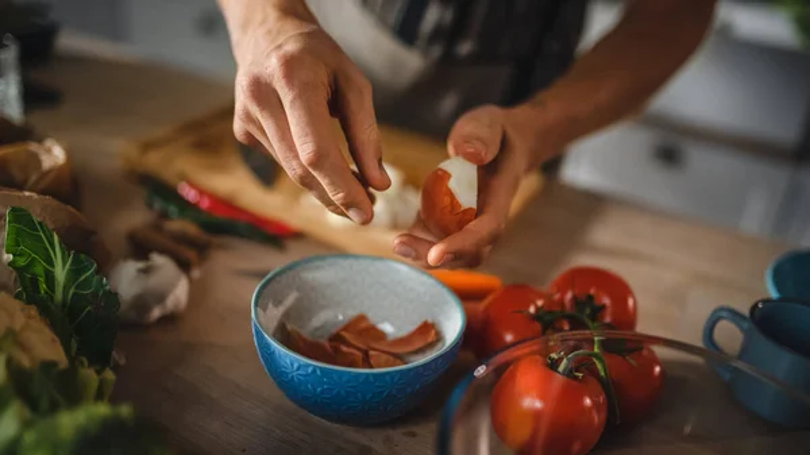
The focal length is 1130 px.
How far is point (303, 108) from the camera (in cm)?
69.8
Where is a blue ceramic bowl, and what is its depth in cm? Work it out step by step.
Pixel: (330, 309)
Endpoints: (254, 323), (459, 342)
Size in the image = √((459 - 254)² + (342 - 323)²) = 206 px
Physical size ≈ 13.5 cm
Distance = focal length × physical size / size in the image = 1130 × 13.5 / 206 = 74.1 cm
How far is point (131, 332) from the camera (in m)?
0.764
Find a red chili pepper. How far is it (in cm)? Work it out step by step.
Pixel: (231, 209)
Endpoints: (177, 189), (296, 234)
Size in the image = √((296 - 177)² + (234 - 189)²) = 127 px
Physical size ≈ 10.7 cm
Distance = focal length × physical size / size in the image = 1130 × 10.7 / 127 = 95.2 cm
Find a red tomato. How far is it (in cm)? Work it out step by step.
Pixel: (597, 296)
Endpoints: (555, 278), (636, 315)
Size in the image = √((636 - 555)² + (315 - 278)²) = 89 px
Physical size ≈ 6.1 cm
Distance = focal length × physical size / size in the image = 1130 × 6.1 / 89 = 77.4 cm
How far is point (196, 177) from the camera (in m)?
0.980
